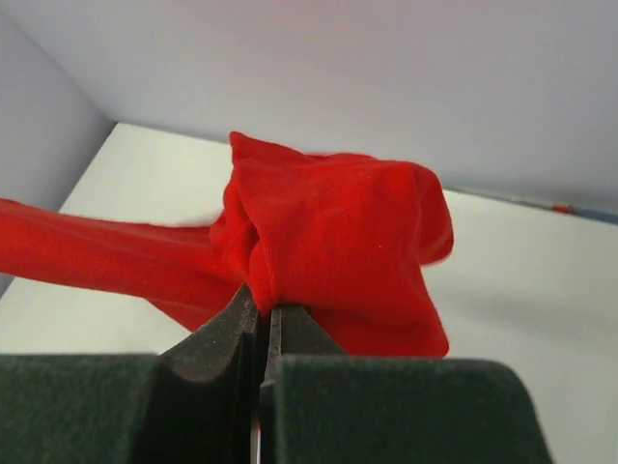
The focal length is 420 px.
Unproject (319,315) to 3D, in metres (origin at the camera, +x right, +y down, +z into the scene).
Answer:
(0.003, 0.024, 0.121)

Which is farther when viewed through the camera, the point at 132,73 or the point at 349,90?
the point at 132,73

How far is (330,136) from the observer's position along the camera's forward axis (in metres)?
0.603

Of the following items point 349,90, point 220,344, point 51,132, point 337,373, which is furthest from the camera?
point 51,132

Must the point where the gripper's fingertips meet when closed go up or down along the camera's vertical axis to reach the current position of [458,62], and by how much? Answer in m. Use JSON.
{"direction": "up", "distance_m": 0.177}

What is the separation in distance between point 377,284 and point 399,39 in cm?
34.7

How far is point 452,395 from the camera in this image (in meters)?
0.032

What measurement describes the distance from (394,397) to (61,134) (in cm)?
94.8

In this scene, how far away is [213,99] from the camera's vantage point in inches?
25.19

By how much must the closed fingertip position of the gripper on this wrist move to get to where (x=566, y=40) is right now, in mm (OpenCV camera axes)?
(217, -170, 189)

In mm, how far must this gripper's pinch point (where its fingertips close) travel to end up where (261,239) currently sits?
28

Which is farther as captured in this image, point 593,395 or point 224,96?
point 224,96

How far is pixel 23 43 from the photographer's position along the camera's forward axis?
70.6 cm

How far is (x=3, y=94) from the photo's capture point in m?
0.697

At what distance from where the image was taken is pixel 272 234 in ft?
0.414

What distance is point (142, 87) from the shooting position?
702mm

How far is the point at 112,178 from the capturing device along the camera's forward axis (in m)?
0.779

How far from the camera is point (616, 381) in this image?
43.3 cm

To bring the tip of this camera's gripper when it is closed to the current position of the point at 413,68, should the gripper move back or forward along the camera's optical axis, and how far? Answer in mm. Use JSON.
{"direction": "forward", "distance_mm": 278}

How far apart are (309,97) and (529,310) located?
365 mm

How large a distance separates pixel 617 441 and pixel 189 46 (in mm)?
650

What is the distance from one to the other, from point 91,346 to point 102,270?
0.561 meters

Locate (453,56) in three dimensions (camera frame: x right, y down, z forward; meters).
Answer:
(0.134, -0.163, 0.395)

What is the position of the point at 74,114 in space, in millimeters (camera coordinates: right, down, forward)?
(-477, -238, 823)

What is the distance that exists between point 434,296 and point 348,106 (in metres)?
0.256

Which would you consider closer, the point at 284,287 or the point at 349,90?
the point at 284,287

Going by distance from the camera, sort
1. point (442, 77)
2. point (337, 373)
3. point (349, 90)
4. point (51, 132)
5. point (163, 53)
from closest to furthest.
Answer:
point (337, 373)
point (442, 77)
point (349, 90)
point (163, 53)
point (51, 132)
